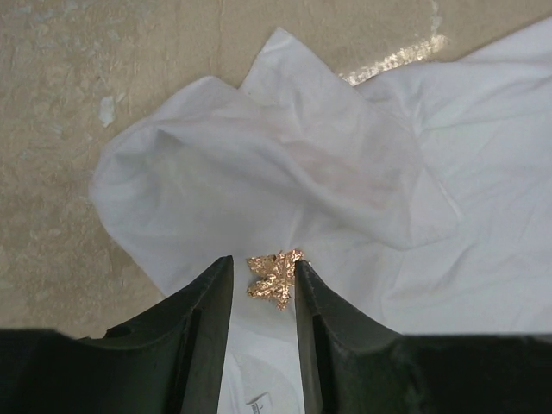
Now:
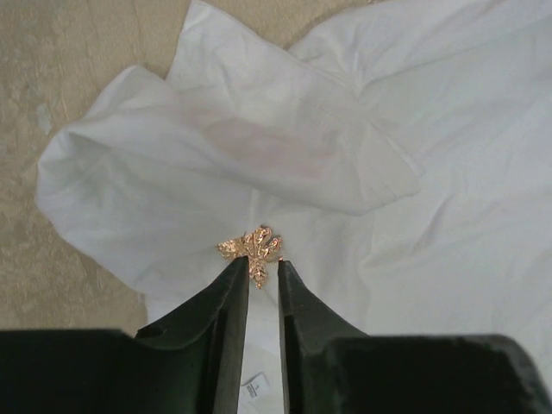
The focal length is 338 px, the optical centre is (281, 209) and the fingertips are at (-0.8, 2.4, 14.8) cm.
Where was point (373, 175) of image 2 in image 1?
[422, 215]
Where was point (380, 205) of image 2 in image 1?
[424, 243]
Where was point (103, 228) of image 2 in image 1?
[151, 226]
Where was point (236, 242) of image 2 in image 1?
[268, 259]
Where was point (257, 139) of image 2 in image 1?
[325, 164]
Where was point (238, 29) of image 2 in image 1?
[315, 61]
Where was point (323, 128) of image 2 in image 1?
[386, 165]
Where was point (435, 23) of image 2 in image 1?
[490, 90]
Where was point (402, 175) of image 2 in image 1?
[447, 219]
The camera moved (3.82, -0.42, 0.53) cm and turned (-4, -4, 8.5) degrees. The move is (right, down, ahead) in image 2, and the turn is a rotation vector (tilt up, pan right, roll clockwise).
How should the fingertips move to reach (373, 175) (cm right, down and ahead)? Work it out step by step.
Same point in image 1: (422, 215)
Lens distortion: small
Corrected for the turn = (422, 215) rotated by (4, 4, -8.5) degrees = (449, 168)
Shift in x = 449 - 373 = 76 px
Pixels from centre = 449 - 281 = 168 px
Depth = (focal length * move right - pixels from centre * move ahead) / shift = (338 * 3.82 - 168 * 0.53) / 76 = (1291.16 - 89.04) / 76 = 1202.12 / 76 = 15.8 cm
Right of the camera = (x - centre x) * depth / focal length = (373 - 281) * 15.8 / 338 = 4.3 cm
Down from the camera = (y - centre y) * depth / focal length = (175 - 209) * 15.8 / 338 = -1.6 cm
Offset = (right, down, depth) - fingertips = (4.3, -1.6, 15.8) - (-0.8, 2.4, 14.8) = (5.1, -4.0, 1.0) cm
If I closed now, would that point be between the fingertips? no
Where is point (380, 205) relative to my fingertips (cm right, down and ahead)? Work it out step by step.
Same point in image 1: (424, 243)
Lens distortion: small
Corrected for the turn = (424, 243) rotated by (4, 4, -8.5) degrees = (454, 196)
Shift in x = 454 - 380 = 74 px
Pixels from centre = 454 - 281 = 173 px
Depth = (focal length * move right - pixels from centre * move ahead) / shift = (338 * 3.82 - 173 * 0.53) / 74 = (1291.16 - 91.69) / 74 = 1199.47 / 74 = 16.2 cm
Right of the camera = (x - centre x) * depth / focal length = (380 - 281) * 16.2 / 338 = 4.7 cm
Down from the camera = (y - centre y) * depth / focal length = (205 - 209) * 16.2 / 338 = -0.2 cm
Offset = (right, down, depth) - fingertips = (4.7, -0.2, 16.2) - (-0.8, 2.4, 14.8) = (5.5, -2.6, 1.4) cm
If I closed now, would that point be between the fingertips? no
